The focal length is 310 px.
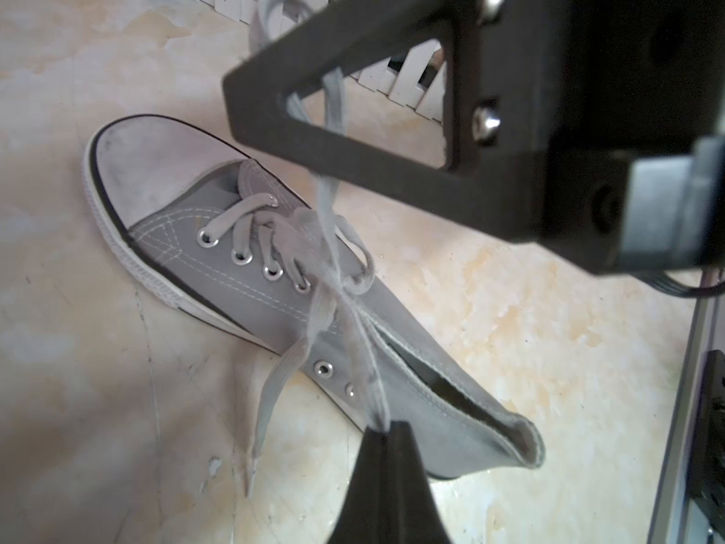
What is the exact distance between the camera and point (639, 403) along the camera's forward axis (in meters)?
0.269

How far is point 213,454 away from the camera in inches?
5.95

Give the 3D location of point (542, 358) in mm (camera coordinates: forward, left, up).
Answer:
(248, -151, -67)

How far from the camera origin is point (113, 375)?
0.492 feet

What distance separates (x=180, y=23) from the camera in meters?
0.241

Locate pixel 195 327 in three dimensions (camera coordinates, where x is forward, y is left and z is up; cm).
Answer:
(16.9, 8.7, -2.7)

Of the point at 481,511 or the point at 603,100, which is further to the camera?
the point at 481,511

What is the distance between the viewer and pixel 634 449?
0.246 metres

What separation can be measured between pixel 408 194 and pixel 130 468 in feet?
0.526

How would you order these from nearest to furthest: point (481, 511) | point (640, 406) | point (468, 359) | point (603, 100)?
point (603, 100), point (481, 511), point (468, 359), point (640, 406)

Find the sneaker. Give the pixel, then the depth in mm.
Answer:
[207,225], 147 mm

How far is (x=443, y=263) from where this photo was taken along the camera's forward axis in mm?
247

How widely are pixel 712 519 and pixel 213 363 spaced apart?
0.413 m

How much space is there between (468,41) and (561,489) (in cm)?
26.6

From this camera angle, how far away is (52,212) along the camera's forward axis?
0.543 feet

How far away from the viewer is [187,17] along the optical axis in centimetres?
24.5

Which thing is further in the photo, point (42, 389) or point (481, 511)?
point (481, 511)

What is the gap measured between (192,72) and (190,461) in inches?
9.15
